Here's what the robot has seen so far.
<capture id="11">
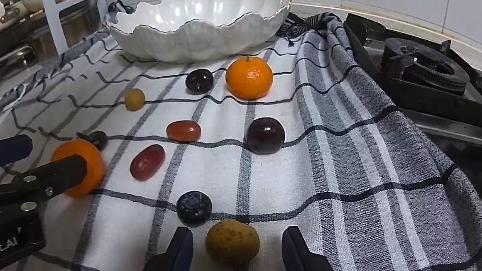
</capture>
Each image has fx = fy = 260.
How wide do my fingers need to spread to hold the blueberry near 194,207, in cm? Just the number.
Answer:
2.2
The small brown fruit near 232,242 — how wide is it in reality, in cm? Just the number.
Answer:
2.8
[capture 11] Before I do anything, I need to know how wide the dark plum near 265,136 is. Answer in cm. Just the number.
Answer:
2.9
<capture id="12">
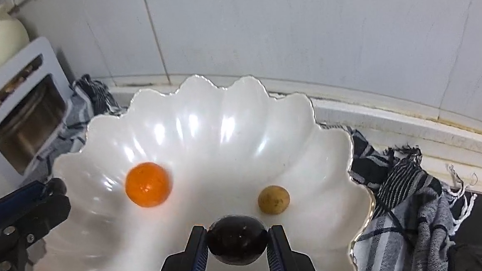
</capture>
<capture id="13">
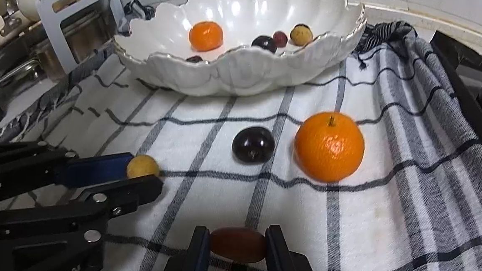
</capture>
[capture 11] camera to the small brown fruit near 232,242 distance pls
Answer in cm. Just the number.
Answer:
11.9
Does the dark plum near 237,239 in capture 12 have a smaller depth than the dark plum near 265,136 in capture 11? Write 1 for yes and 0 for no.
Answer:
1
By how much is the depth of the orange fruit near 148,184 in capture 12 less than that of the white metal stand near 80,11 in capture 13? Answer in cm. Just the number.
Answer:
10.3
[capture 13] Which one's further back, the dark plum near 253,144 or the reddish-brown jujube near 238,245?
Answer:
dark plum
